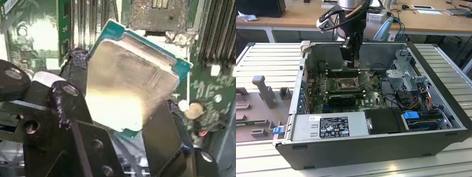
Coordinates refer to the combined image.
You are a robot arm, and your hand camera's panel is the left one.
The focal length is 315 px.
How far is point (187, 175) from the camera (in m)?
0.110
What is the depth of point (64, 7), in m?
0.254
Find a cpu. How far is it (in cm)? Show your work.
Position in the image: (129, 81)
Edge pixels: (87, 61), (161, 102)
Apparent size = √((161 - 87)² + (102 - 61)²) = 85 px
Real size ≈ 4.1 cm
Distance from the camera = focal length · real size / apparent size = 315 · 4.1 / 85 = 15.2 cm
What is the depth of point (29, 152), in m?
0.106
